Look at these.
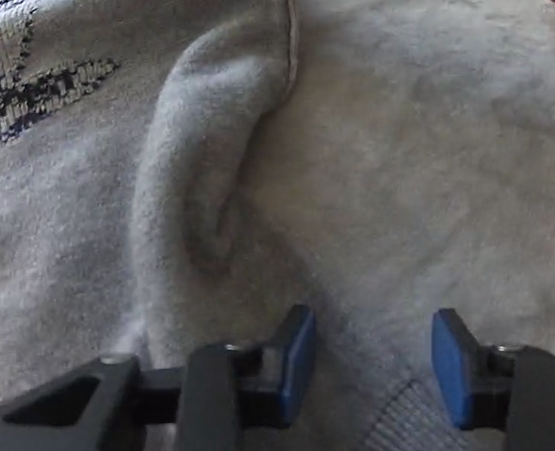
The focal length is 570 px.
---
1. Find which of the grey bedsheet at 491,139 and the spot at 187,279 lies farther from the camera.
grey bedsheet at 491,139
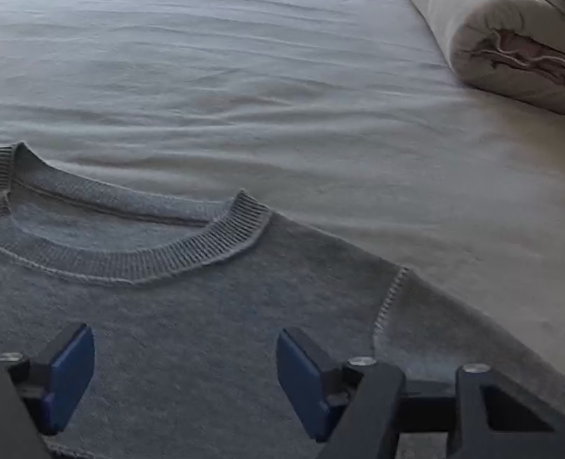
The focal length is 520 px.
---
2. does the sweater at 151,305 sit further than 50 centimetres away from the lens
no
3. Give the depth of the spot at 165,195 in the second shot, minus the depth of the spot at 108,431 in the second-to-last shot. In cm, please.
25.0
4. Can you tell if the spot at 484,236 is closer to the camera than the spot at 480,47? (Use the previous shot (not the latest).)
yes
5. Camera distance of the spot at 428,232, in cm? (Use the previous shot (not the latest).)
17.9
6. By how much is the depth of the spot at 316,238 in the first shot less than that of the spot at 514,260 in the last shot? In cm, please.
15.4
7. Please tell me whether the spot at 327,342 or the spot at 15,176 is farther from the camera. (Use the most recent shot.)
spot at 15,176
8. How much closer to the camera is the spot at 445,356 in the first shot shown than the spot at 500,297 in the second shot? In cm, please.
18.3
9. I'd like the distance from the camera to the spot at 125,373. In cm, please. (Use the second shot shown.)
21.9
